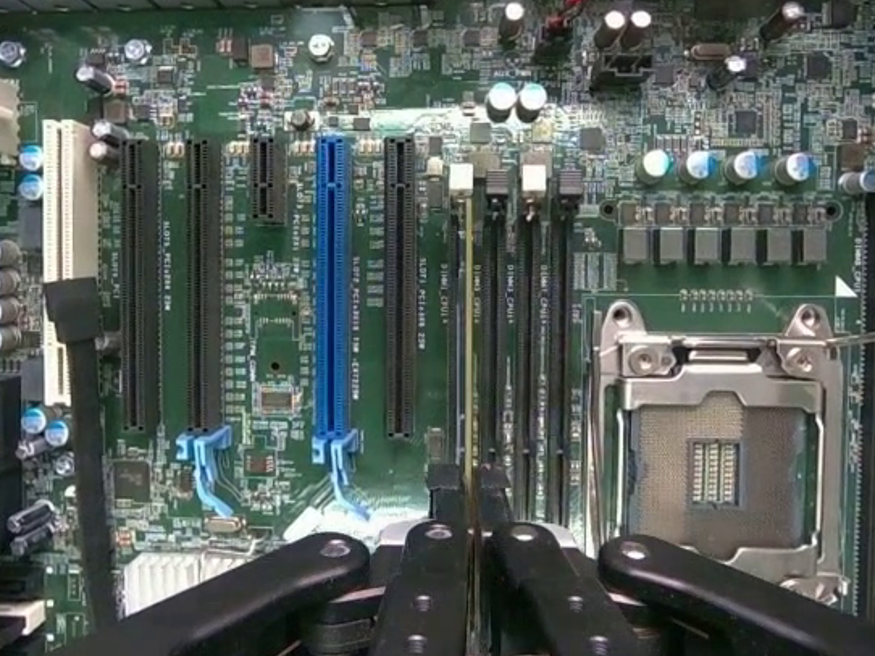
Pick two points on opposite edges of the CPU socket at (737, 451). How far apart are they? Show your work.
Real size ≈ 7.4 cm
Opposite edges: (589, 449), (841, 453)
Size in pixels = √((841 − 589)² + (453 − 449)²) = 252 px
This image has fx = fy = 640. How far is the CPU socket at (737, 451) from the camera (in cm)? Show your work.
Distance from the camera = focal length × real size ÷ size in pixels = 640 × 7.4 ÷ 252 = 18.8 cm
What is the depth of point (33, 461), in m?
0.204
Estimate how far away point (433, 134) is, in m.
0.194
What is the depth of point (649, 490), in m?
0.190
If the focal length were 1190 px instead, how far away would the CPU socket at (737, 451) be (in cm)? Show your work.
Distance from the camera = focal length × real size ÷ size in pixels = 1190 × 7.4 ÷ 252 = 34.9 cm
